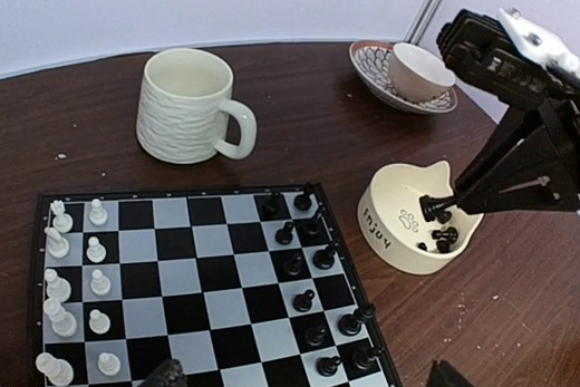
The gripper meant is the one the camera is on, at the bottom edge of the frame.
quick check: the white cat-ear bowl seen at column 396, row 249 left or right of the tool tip Right, as far as I can tell.
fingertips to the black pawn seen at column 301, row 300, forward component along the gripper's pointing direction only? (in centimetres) Around 16.8 centimetres to go.
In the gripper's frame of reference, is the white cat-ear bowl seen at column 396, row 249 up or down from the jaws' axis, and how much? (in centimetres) Move 11.7 centimetres down.
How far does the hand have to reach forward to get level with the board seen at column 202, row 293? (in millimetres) About 157 millimetres, forward only.
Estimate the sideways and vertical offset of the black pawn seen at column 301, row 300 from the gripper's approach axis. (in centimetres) Move 0.4 centimetres left and 11.7 centimetres down.
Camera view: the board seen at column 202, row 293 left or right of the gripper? Left, I think.
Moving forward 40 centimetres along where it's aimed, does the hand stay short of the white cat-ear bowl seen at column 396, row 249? No
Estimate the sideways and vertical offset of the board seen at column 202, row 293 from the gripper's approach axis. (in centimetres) You'd move 8.2 centimetres left and 10.4 centimetres down.
